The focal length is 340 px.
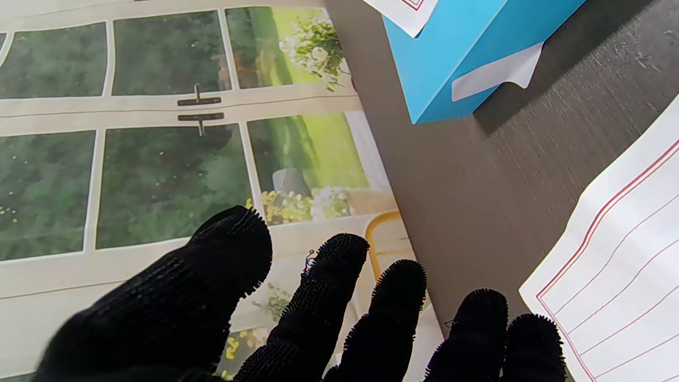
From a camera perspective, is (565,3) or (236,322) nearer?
(565,3)

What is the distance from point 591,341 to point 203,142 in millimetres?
505

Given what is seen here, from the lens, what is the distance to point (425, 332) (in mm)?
452

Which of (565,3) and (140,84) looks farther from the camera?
(140,84)

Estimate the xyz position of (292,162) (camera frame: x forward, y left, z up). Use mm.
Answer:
(531, 74, 43)

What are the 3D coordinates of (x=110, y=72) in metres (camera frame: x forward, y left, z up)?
(0.549, 0.369, 0.190)

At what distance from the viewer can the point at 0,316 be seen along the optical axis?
1.127 ft

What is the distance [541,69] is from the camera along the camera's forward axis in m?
0.240

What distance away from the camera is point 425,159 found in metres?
0.422

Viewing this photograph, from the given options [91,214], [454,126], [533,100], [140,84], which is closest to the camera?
[533,100]

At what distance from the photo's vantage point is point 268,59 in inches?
24.71

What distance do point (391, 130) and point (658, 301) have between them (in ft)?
1.214

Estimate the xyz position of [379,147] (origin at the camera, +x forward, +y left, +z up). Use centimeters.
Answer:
(56.5, -6.4, 6.9)

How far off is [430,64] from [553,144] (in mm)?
103

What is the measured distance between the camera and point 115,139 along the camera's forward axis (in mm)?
488

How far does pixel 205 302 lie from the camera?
0.212 ft

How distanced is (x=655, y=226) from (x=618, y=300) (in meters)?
0.054

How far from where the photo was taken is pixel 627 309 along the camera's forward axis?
19.9 cm

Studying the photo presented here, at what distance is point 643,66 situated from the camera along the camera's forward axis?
17.9cm

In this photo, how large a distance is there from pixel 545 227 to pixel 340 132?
0.378 metres

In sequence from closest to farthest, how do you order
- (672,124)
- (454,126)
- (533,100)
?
1. (672,124)
2. (533,100)
3. (454,126)

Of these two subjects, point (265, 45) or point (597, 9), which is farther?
point (265, 45)

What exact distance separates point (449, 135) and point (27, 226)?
1.652 feet
